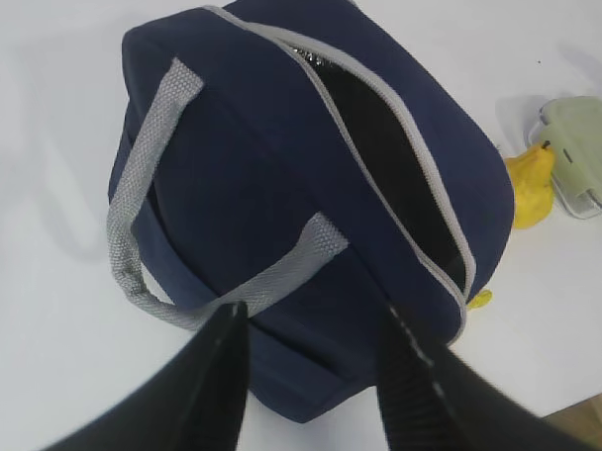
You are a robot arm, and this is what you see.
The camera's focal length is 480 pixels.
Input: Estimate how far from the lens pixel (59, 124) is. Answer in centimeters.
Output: The depth is 35.7 cm.
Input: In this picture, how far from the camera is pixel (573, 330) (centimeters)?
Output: About 41.7 cm.
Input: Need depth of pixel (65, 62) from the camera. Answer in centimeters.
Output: I'd say 37.9 cm.
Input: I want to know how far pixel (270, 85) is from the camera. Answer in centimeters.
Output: The depth is 17.4 cm.
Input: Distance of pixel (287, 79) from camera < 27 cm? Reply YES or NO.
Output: YES
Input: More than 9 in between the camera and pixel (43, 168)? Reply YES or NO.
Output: YES
